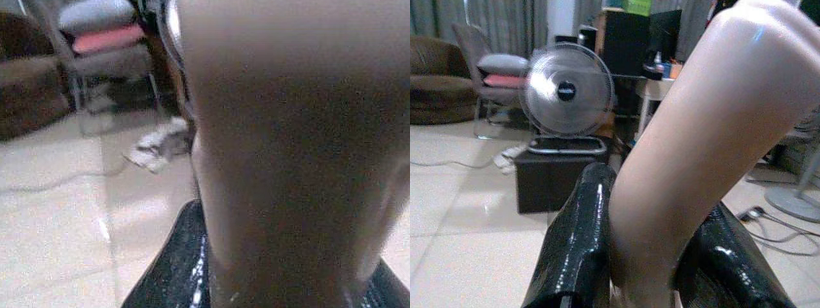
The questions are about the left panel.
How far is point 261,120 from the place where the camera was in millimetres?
58

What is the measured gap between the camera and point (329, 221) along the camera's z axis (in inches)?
2.45

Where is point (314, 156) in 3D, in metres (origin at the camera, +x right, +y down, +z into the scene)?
(0.016, 0.000, 0.057)

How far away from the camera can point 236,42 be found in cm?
5.8

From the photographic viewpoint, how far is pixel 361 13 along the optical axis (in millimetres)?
55

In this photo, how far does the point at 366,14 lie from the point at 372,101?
1.2cm

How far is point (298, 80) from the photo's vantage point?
56mm

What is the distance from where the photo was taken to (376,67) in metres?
0.06

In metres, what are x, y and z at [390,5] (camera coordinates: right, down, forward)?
(0.026, -0.020, 0.054)

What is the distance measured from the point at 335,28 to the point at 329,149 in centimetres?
1.7

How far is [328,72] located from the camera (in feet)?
0.18

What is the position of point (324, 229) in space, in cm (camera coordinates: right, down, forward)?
(2.0, 1.2, 6.3)

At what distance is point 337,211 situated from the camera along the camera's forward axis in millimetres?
62

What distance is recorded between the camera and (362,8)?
5.5cm
